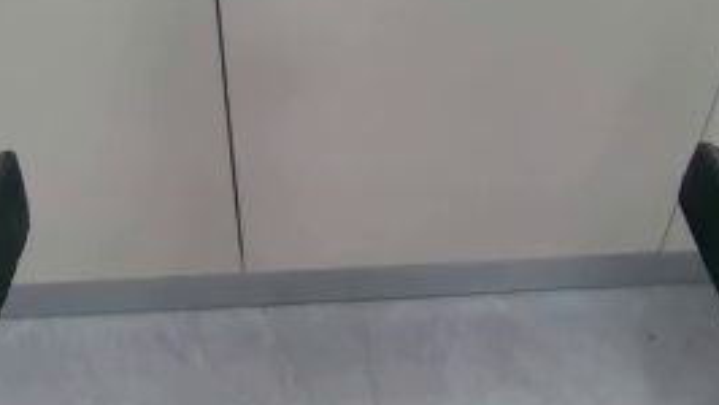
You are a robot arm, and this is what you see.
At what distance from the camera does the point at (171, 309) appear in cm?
93.8cm
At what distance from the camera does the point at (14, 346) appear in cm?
89.8cm
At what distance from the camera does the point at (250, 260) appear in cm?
82.1cm
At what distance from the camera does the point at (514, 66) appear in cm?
70.2cm
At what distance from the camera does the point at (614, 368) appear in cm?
90.4cm
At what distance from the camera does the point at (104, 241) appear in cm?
78.2cm
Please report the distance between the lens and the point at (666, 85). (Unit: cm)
73.4cm
